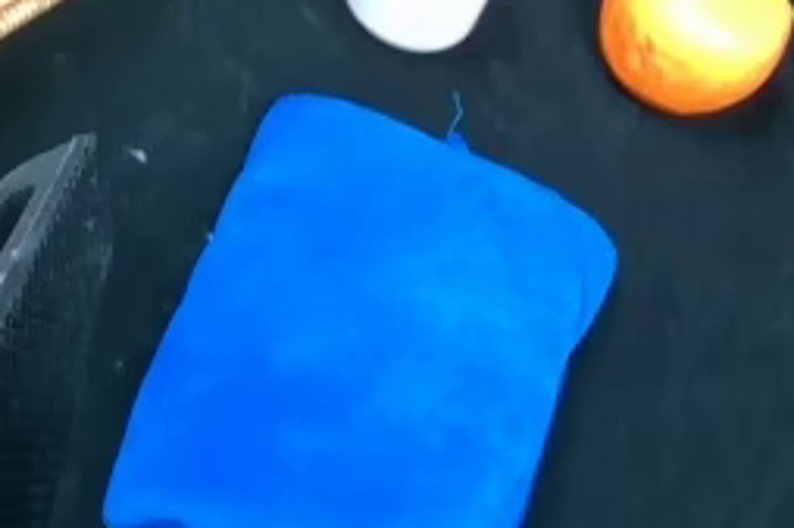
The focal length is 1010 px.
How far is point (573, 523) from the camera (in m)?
0.316
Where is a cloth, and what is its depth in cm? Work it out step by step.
Position in the image: (370, 376)
Endpoints: (183, 300), (545, 437)
Apparent size = sqrt((545 - 183)**2 + (437 - 300)**2) = 387 px
Actual size ~ 11.4 cm
Depth = focal length * actual size / apparent size = 1010 * 11.4 / 387 = 29.8 cm
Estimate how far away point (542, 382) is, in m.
0.306
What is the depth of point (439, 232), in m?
0.316
